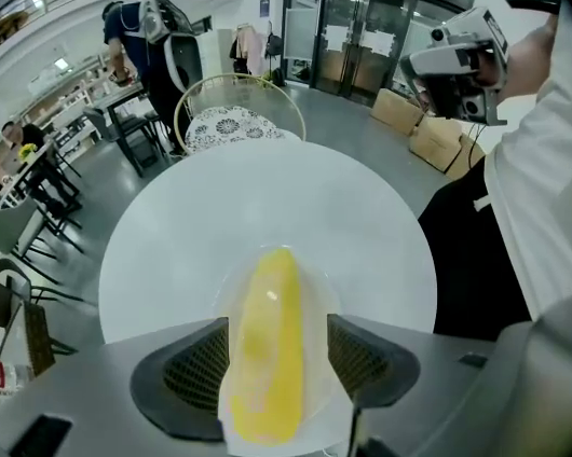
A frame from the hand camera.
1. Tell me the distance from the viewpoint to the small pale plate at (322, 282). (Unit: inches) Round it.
That's 7 inches.
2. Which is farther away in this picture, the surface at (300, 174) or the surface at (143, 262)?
That would be the surface at (300, 174).
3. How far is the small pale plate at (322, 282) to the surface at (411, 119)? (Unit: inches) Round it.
I'd say 127 inches.
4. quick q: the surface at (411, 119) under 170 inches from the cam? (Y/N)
Y.
